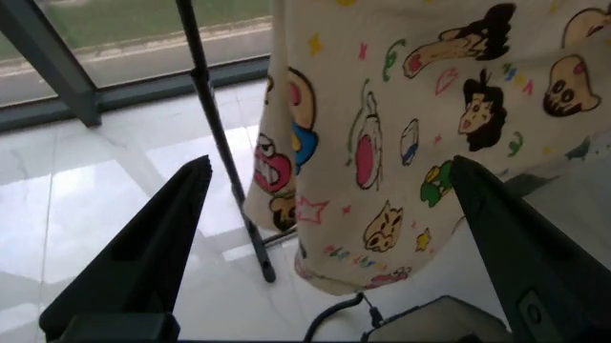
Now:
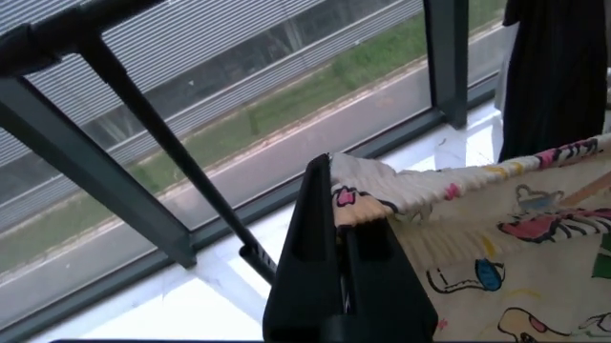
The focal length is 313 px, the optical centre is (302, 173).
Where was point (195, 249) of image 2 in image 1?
[101, 109]
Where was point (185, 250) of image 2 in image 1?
[90, 106]
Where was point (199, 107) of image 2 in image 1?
out of view
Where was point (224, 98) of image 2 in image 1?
out of view
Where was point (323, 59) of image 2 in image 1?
out of view
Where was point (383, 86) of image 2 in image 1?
out of view
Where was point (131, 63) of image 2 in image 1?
out of view
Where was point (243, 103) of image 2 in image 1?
out of view
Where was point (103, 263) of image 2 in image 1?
out of view
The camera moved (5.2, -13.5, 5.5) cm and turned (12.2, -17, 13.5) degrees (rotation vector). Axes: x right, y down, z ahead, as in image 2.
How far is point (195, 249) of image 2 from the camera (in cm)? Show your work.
Match in image 1: (101, 109)
Lens distortion: small
Corrected for the turn = (101, 109) rotated by (-12.2, 17, -13.5) degrees = (214, 212)
Parallax in y = 212 − 249 = -37 px
Pixels from centre = 212 − 173 = 39 px
Depth = (focal length × move down − pixels from centre × move ahead) / parallax = (313 × (-13.5) − 39 × 5.5) / (-37) = (-4225.5 − 214.5) / (-37) = -4440 / (-37) = 120.0 cm
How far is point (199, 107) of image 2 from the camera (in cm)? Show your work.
Match in image 1: out of view, so can't triangulate
Depth ≈ 102.2 cm
